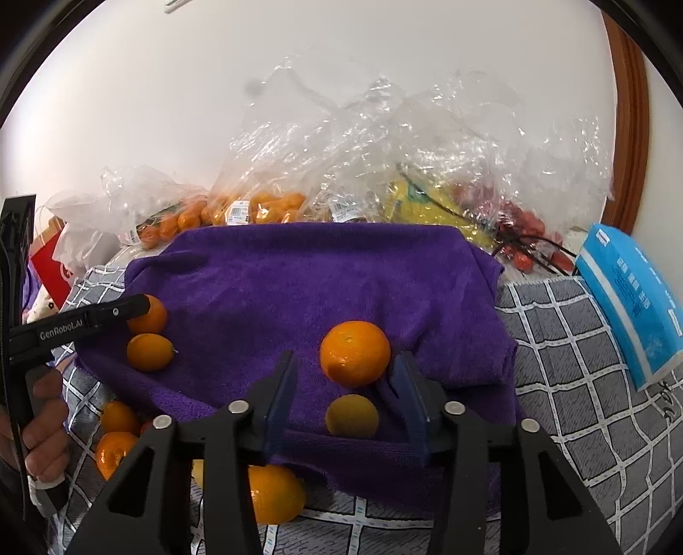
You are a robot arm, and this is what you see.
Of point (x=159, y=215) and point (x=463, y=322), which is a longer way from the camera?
point (x=159, y=215)

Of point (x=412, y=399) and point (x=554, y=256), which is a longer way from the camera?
point (x=554, y=256)

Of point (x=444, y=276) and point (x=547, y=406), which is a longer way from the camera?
point (x=444, y=276)

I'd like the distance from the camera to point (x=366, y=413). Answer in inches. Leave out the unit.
4.7

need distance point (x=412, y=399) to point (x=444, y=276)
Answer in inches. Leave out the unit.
5.8

